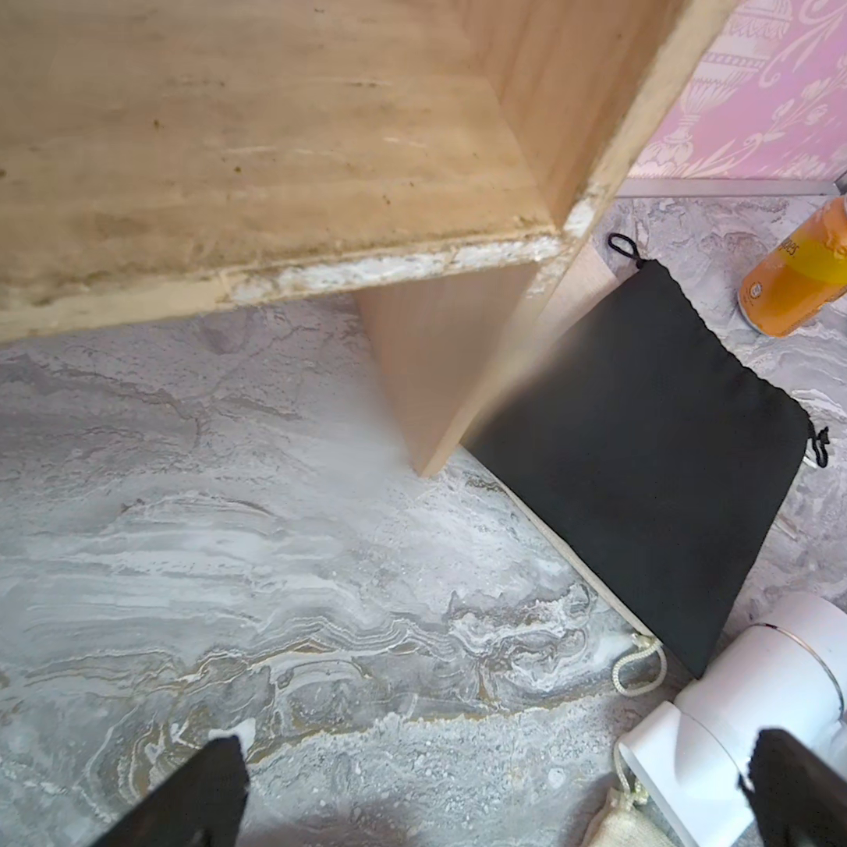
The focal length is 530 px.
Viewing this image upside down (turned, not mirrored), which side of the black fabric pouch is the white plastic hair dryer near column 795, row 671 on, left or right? left
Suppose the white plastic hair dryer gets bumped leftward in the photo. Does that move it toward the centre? yes
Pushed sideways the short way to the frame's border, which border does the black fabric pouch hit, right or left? right
